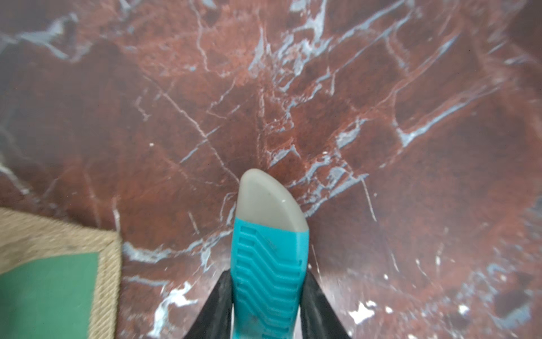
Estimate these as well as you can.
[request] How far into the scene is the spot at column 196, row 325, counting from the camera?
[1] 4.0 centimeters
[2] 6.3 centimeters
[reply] [2] 6.3 centimeters
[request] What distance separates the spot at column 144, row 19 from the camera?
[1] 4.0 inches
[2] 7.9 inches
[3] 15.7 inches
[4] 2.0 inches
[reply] [1] 4.0 inches
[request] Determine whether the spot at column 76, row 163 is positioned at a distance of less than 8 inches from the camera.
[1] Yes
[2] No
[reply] [1] Yes
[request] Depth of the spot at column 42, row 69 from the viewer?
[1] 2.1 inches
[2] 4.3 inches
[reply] [2] 4.3 inches
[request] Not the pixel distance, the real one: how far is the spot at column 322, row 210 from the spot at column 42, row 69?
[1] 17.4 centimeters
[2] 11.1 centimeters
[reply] [1] 17.4 centimeters
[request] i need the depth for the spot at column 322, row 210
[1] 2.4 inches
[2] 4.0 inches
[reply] [2] 4.0 inches
